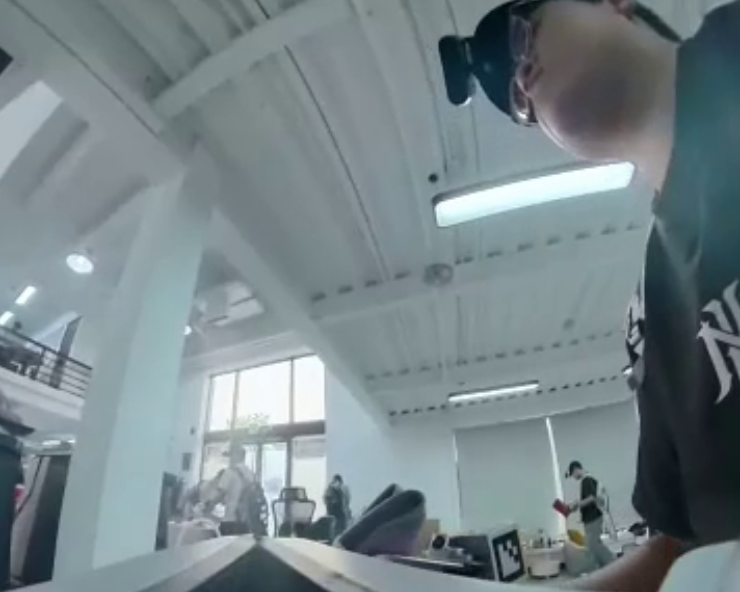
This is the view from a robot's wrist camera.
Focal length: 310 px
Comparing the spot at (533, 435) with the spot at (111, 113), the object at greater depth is the spot at (533, 435).
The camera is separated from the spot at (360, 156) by 1.7 m.
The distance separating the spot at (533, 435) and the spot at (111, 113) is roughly 5.6 m.
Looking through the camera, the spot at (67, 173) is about 1.8 m away.
